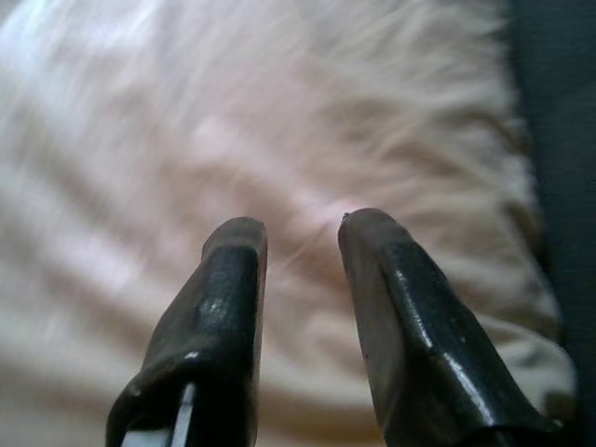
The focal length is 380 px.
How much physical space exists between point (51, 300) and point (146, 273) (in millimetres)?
47

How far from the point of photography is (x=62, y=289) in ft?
0.59

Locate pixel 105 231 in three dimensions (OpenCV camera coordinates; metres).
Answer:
(-0.097, 0.006, 0.191)

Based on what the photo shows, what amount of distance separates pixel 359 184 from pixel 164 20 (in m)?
0.18

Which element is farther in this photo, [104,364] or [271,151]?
[271,151]

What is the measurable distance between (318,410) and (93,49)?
257mm

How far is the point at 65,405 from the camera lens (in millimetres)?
162

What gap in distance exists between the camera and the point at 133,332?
0.17 meters

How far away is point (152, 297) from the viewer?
17.6 centimetres

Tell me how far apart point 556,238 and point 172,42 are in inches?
10.47

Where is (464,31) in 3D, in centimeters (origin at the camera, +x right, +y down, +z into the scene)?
(11.5, -12.7, 24.9)

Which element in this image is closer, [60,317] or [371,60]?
[60,317]

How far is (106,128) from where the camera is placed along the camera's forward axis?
217mm

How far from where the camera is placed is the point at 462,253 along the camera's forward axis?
0.19 metres

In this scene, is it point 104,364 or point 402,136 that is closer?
point 104,364

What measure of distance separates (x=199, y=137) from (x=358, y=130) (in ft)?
0.29

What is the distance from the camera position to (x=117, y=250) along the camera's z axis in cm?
18.7

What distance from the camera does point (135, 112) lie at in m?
0.22

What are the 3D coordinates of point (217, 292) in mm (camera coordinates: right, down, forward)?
(-13, 12, 62)

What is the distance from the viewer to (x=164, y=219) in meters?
0.19

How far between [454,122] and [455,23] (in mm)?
82
